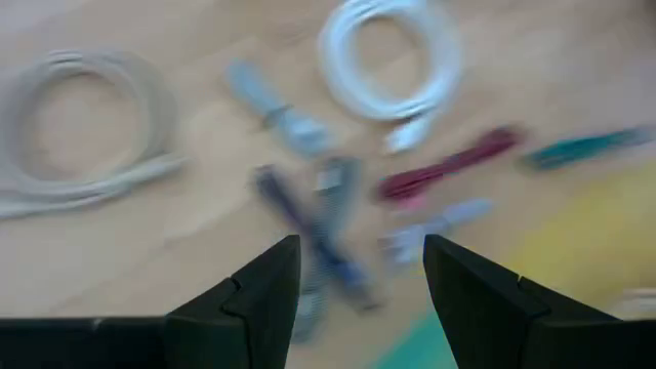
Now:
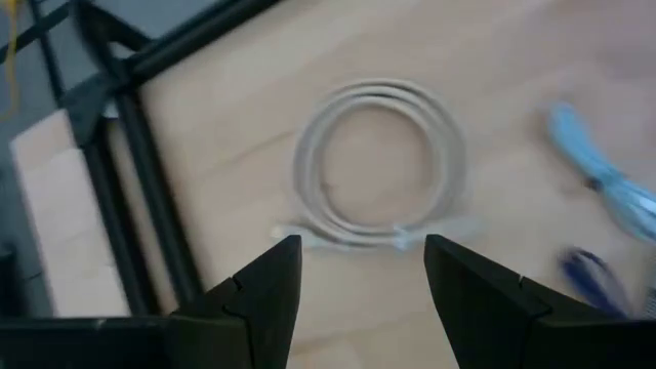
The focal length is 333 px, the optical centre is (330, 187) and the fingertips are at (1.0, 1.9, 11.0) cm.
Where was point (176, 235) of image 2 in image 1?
out of view
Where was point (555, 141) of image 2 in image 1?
[237, 94]
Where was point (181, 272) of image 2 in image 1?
out of view
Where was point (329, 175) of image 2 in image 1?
[42, 140]
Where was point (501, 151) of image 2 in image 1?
[198, 104]
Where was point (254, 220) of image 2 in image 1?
out of view
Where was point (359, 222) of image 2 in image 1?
[79, 177]
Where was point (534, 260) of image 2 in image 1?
[237, 184]
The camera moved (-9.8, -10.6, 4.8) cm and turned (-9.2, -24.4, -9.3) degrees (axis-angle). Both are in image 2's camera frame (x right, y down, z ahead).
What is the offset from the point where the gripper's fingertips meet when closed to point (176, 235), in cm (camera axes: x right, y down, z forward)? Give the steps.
In image 1: out of view, so can't triangulate
Depth by eye ≈ 31.6 cm
Right of the camera = (x − centre x) × depth ÷ focal length = (176 − 330) × 31.6 ÷ 333 = -14.6 cm
Down from the camera = (y − centre y) × depth ÷ focal length = (235 − 187) × 31.6 ÷ 333 = 4.6 cm
From the fingertips = (right, down, depth) − fingertips = (-14.6, 4.6, 31.6) − (1.0, 1.9, 11.0) = (-15.6, 2.7, 20.6) cm
Between the fingers? no
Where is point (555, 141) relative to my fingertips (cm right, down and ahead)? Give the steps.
In image 1: (237, 94)
Lens distortion: small
With the camera's turn undone = (237, 94) rotated by (9.2, 24.4, 9.3) degrees = (402, 32)
Parallax in x = 402 − 555 = -153 px
Pixels from centre = 402 − 330 = 72 px
Depth = (focal length × move right − pixels from centre × move ahead) ÷ parallax = (333 × (-9.8) − 72 × 4.8) ÷ (-153) = (-3263.4 − 345.6) ÷ (-153) = -3609 ÷ (-153) = 23.6 cm
Right of the camera ≈ 16.1 cm
Down from the camera ≈ -3.3 cm
From the fingertips = (right, down, depth) − fingertips = (16.1, -3.3, 23.6) − (1.0, 1.9, 11.0) = (15.1, -5.2, 12.6) cm
Between the fingers? no
